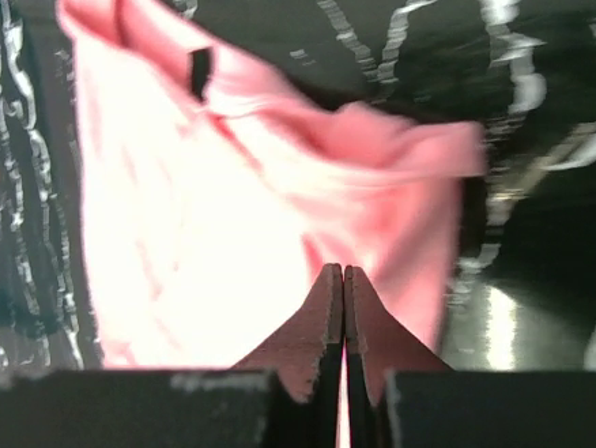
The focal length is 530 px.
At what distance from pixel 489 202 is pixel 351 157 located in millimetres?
43

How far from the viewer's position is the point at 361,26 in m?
0.161

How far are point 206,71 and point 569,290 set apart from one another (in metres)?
0.153

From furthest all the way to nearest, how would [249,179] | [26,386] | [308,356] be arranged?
[249,179] → [308,356] → [26,386]

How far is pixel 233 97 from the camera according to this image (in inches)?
7.65

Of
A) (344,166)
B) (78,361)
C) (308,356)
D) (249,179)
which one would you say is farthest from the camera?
(78,361)

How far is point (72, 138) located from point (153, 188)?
8.9 centimetres

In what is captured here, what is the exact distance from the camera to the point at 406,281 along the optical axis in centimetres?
16.1

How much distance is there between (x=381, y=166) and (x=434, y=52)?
0.036 metres

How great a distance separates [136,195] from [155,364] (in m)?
0.091

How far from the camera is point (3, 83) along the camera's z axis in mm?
366

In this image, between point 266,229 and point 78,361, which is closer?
point 266,229

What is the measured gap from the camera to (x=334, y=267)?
0.145 metres

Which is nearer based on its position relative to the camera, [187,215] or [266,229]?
[266,229]

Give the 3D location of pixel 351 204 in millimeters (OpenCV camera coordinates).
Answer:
(17, -6, 164)

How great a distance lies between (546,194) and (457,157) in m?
0.025

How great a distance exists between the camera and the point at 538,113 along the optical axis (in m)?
0.130

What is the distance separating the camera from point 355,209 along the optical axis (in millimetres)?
164

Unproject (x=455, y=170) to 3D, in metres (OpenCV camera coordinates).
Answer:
(0.042, -0.014, 0.140)

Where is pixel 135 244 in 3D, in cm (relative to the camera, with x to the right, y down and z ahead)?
(-8.2, 1.0, 28.0)

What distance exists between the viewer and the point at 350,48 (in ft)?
0.544

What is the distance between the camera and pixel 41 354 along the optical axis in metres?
0.422

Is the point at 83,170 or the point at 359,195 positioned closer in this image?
the point at 359,195
